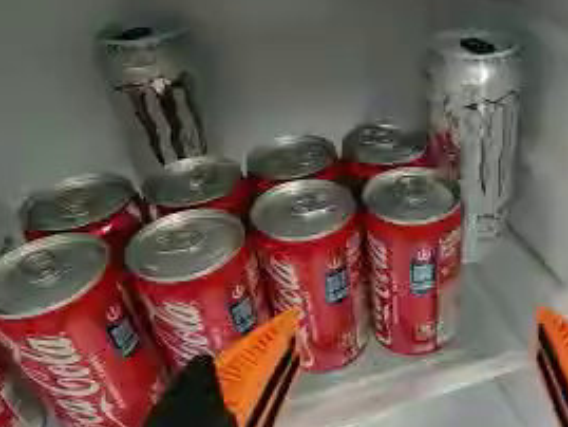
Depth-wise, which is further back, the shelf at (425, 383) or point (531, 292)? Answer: Point (531, 292)
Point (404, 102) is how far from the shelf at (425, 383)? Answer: 30 cm
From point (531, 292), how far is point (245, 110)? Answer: 29 cm
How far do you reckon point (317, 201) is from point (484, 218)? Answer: 13 cm
